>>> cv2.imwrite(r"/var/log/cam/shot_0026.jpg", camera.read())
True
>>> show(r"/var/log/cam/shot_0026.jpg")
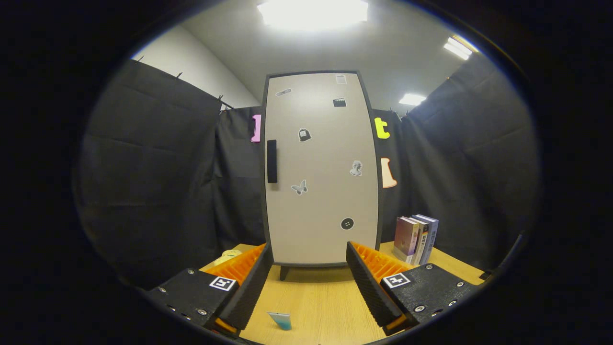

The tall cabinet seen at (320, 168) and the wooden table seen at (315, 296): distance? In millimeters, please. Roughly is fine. 463 millimeters.
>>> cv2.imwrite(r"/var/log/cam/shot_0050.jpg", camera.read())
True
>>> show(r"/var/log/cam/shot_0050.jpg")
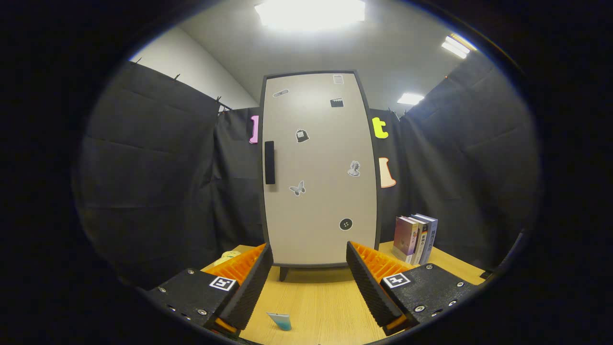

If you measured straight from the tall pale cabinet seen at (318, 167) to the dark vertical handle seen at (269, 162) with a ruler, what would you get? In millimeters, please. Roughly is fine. 146 millimeters.
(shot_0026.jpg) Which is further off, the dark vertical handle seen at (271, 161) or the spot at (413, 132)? The spot at (413, 132).
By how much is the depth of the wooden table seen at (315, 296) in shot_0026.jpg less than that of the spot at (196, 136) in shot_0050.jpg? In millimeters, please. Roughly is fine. 600 millimeters.
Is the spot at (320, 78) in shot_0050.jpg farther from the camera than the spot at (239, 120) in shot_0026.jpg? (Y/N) N.
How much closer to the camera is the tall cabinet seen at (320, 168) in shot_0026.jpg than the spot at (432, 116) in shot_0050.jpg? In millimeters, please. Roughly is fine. 469 millimeters.
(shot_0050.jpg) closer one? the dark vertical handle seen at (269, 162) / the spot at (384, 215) The dark vertical handle seen at (269, 162).
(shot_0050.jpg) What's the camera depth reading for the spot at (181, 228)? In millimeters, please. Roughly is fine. 716 millimeters.
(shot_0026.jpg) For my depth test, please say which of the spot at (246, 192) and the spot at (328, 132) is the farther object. The spot at (246, 192).
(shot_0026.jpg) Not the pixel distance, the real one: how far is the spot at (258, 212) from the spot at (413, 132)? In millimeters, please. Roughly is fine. 1624 millimeters.
